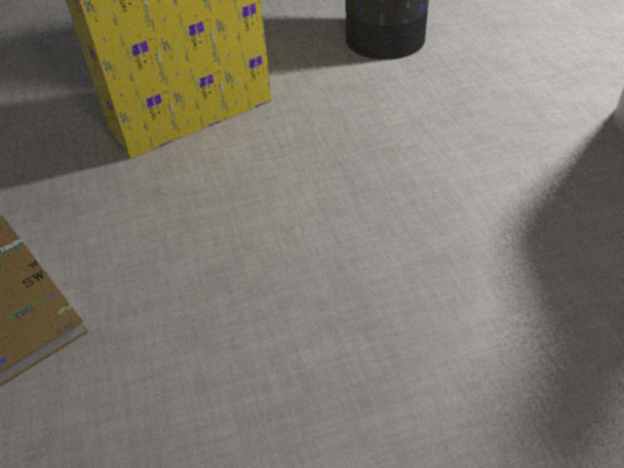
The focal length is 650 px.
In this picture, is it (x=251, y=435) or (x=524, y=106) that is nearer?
(x=251, y=435)

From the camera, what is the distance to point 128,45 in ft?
1.73

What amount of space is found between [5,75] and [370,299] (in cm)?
49.2

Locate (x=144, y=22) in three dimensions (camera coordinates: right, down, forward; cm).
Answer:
(-13.5, -17.0, 52.2)

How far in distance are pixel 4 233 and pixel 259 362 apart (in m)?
0.24

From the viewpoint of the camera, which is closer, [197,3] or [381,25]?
[197,3]

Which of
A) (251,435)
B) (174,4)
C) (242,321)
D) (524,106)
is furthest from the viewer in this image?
(524,106)

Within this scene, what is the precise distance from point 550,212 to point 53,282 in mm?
390

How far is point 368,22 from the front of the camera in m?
0.66

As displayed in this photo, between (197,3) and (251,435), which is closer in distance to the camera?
(251,435)

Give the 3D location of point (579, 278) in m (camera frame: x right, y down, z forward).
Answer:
(0.197, 0.033, 0.476)

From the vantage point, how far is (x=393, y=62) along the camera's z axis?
68.5cm

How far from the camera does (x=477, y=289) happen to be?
1.553ft

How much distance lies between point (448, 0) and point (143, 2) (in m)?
0.41

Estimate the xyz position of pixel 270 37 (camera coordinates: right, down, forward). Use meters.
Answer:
(-0.047, -0.222, 0.732)

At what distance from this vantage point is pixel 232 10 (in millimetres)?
560

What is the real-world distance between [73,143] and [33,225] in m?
0.11

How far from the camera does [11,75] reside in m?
0.70

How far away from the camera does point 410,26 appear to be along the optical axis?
667 millimetres

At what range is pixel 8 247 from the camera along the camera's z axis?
50.6 cm

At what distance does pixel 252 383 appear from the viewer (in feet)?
1.40

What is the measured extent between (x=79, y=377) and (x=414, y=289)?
24.3 centimetres

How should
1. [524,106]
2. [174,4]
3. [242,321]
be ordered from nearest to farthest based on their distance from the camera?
1. [242,321]
2. [174,4]
3. [524,106]
